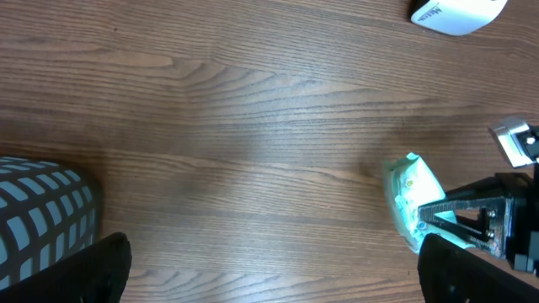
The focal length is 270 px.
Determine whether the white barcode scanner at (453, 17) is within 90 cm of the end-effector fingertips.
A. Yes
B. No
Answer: A
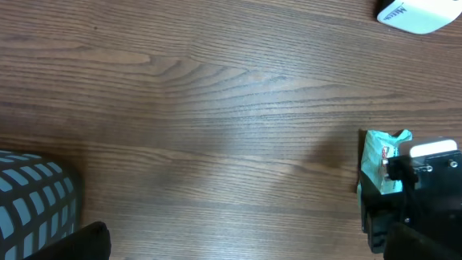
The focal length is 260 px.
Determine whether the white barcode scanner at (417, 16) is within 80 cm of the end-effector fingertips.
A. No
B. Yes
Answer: B
